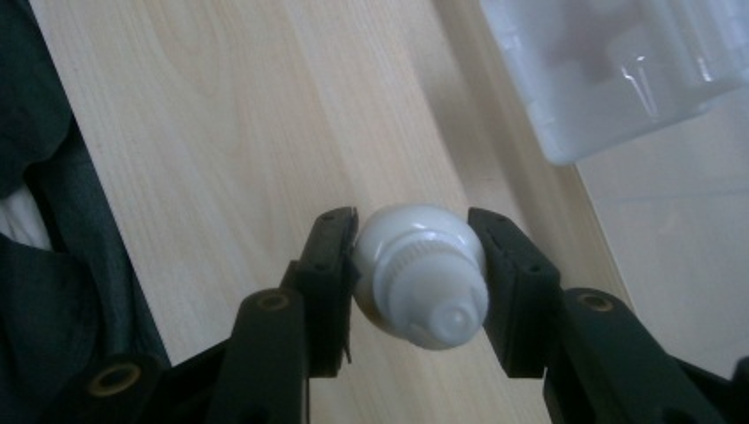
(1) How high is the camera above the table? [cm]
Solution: The camera is 18.3cm above the table.
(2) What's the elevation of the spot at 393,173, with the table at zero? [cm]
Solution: Relative to the table, the height of the spot at 393,173 is 0.0cm.
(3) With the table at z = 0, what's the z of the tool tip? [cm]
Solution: To bring its tips level with the table, the hand must descend 7.2cm.
